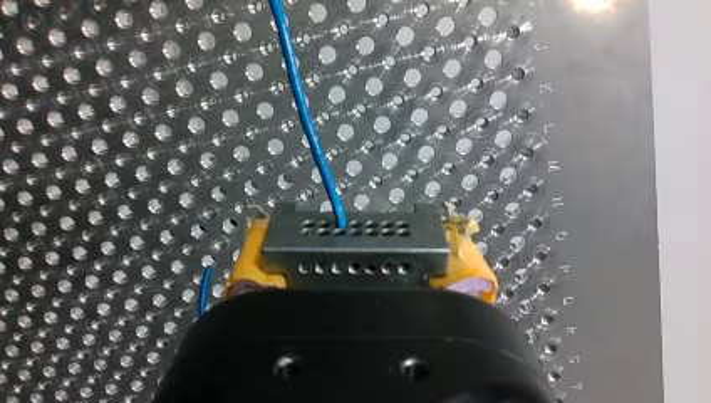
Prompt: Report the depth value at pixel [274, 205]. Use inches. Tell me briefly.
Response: Estimated at 11in.

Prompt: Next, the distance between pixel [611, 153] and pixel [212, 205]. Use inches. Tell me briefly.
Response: Somewhere around 9in.

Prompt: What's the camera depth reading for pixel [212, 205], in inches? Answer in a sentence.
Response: It's roughly 12in from the lens.

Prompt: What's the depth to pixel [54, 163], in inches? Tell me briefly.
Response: About 12in.

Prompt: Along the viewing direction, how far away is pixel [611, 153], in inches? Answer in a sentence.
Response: I'd say 10in.

